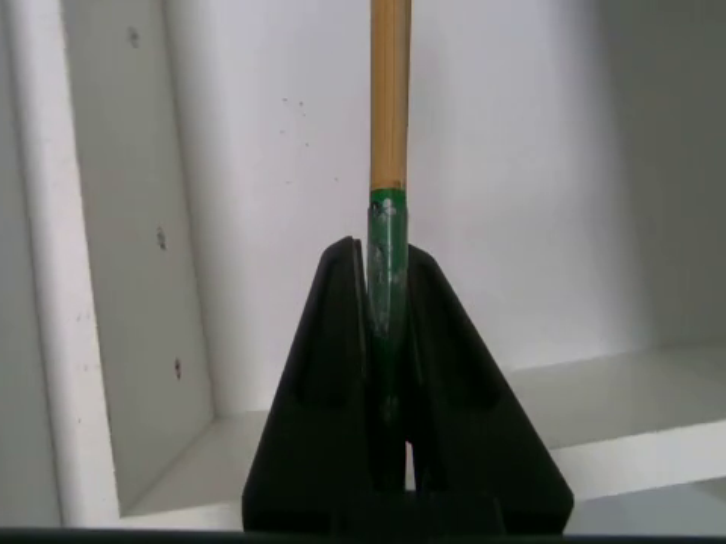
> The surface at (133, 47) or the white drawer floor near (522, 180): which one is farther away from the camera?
The white drawer floor near (522, 180) lies farther out.
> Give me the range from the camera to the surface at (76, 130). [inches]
I'd say 7.0 inches.
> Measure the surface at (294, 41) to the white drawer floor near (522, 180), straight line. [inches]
It comes to 6.5 inches.
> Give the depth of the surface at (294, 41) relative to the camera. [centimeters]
The depth is 30.7 centimeters.
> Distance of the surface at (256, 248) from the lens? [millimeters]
294 millimeters, roughly.
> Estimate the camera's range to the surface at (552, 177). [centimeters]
Around 31.2 centimeters.
